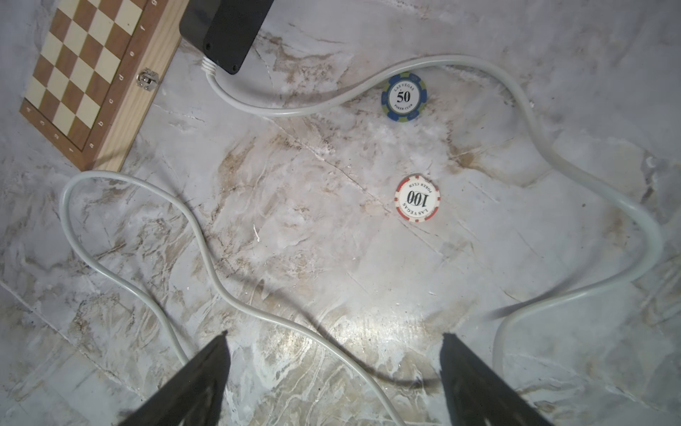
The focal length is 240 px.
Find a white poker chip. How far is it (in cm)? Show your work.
Position in the image: (417, 197)
Endpoints: (397, 187), (436, 211)
Size in pixels = sqrt((436 - 397)^2 + (211 - 187)^2) = 46 px
Physical size: about 4.1 cm
Distance = focal length * physical size / size in pixels = 240 * 4.1 / 46 = 21.4 cm
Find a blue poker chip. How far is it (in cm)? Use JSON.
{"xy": [403, 97], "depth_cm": 21.5}
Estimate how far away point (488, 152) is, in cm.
20.7
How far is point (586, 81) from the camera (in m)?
0.19
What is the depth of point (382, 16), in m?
0.22
